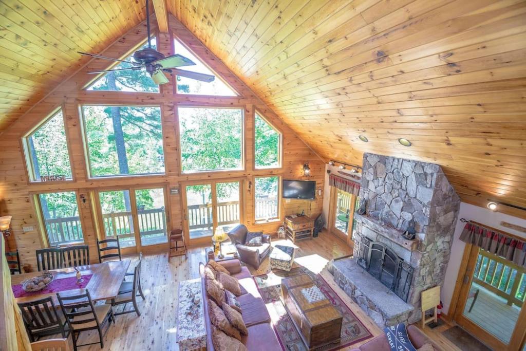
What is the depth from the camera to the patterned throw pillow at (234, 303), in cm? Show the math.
Edges: (225, 290), (241, 313)
Real size across the line of sight ≈ 42.9 cm
Apparent size = √((241 − 225)² + (313 − 290)²) = 28 px
Focal length ≈ 240 px
Distance = focal length × real size ÷ apparent size = 240 × 42.9 ÷ 28 = 367.7 cm
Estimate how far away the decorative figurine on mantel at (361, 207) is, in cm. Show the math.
Edges: (365, 198), (360, 214)
Real size across the line of sight ≈ 37.2 cm
Apparent size = √((365 − 360)² + (214 − 198)²) = 17 px
Distance = focal length × real size ÷ apparent size = 240 × 37.2 ÷ 17 = 525.2 cm
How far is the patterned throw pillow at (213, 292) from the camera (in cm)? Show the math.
Edges: (204, 282), (225, 300)
Real size across the line of sight ≈ 39.6 cm
Apparent size = √((225 − 204)² + (300 − 282)²) = 28 px
Distance = focal length × real size ÷ apparent size = 240 × 39.6 ÷ 28 = 339.4 cm
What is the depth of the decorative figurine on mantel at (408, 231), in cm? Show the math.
Edges: (414, 221), (405, 238)
Real size across the line of sight ≈ 33.8 cm
Apparent size = √((414 − 405)² + (238 − 221)²) = 19 px
Distance = focal length × real size ÷ apparent size = 240 × 33.8 ÷ 19 = 426.9 cm
